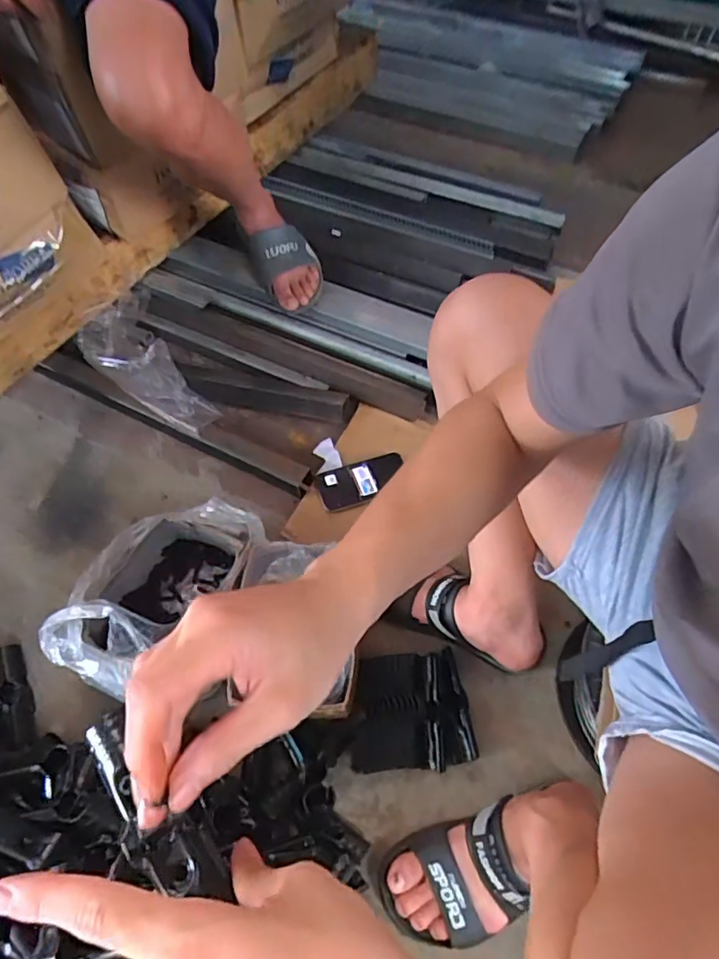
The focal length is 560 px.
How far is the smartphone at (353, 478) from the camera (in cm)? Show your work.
Edges: (314, 485), (403, 462)
True size across the line of sight ~ 14.4 cm
Size in the image = sqrt((403 - 314)**2 + (485 - 462)**2) = 92 px
Distance = focal length * true size / size in the image = 560 * 14.4 / 92 = 87.7 cm
